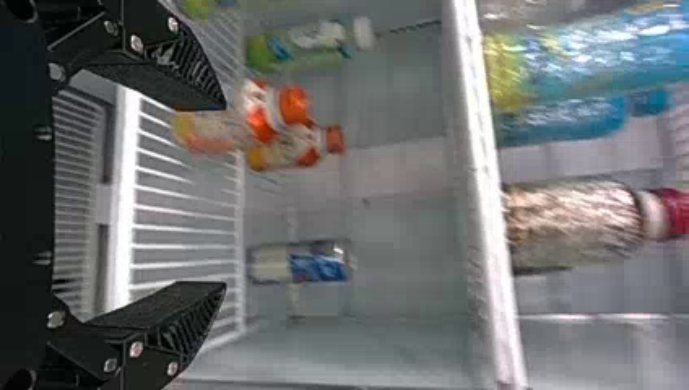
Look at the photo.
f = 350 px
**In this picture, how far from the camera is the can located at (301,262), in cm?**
about 42.1 cm

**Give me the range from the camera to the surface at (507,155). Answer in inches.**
about 20.7 in

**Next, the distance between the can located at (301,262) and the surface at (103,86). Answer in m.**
about 0.628 m

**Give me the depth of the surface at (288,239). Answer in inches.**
about 23.9 in

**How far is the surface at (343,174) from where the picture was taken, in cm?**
about 59.7 cm

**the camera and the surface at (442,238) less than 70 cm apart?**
yes

